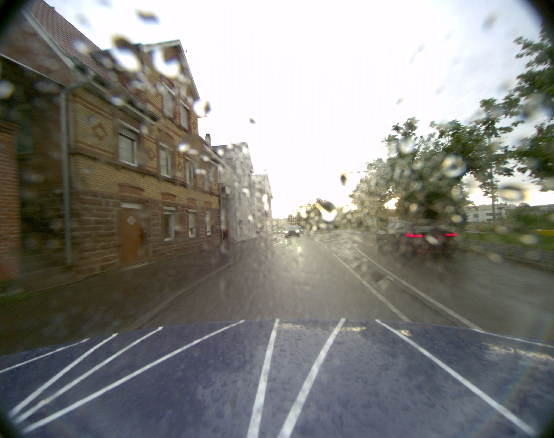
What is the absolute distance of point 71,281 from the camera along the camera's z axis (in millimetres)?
5195

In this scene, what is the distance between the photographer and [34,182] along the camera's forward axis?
547cm

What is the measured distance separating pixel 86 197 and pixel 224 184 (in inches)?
476

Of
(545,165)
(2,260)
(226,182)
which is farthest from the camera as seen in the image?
(226,182)

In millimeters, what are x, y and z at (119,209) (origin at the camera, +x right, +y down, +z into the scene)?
(-5400, -409, 6612)

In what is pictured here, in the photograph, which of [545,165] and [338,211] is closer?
[545,165]

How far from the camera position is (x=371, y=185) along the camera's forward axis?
2580cm

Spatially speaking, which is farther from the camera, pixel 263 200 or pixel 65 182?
pixel 263 200

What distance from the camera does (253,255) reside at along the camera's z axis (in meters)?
10.2

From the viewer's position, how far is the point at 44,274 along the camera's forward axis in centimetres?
507

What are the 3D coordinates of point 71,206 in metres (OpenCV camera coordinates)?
(-5.55, -0.39, 5.22)

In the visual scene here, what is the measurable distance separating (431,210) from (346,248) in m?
7.26

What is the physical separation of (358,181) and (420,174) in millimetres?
17815

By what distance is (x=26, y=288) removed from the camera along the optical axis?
455 centimetres

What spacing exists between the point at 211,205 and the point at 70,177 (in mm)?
7812

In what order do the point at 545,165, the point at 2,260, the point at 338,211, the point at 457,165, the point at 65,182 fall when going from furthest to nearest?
the point at 338,211
the point at 457,165
the point at 545,165
the point at 65,182
the point at 2,260

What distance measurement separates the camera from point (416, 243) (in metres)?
6.48

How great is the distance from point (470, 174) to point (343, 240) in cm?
828

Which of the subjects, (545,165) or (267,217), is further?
(267,217)

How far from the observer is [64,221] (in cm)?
518

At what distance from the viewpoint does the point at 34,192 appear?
546 centimetres

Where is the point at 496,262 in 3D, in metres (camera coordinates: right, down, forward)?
(7.49, 1.40, 6.67)

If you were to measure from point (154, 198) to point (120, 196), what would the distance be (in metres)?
1.49
